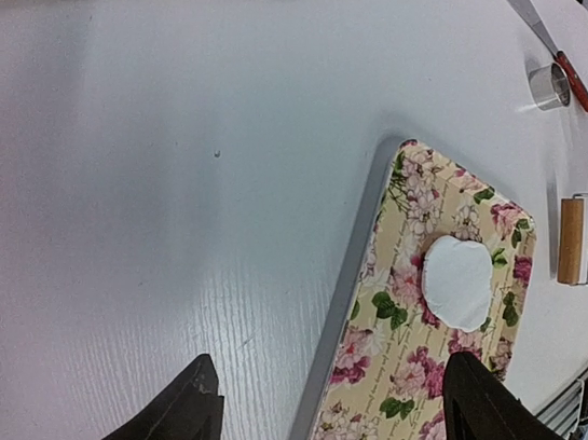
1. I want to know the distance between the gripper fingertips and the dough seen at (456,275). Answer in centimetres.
That's about 22 centimetres.
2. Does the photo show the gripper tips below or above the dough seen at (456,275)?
In the photo, the gripper tips are below the dough seen at (456,275).
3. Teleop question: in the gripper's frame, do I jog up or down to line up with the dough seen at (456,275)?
It's down in the gripper's frame.
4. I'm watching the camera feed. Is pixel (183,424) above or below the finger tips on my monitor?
Pixel (183,424) appears below the finger tips in the photo.
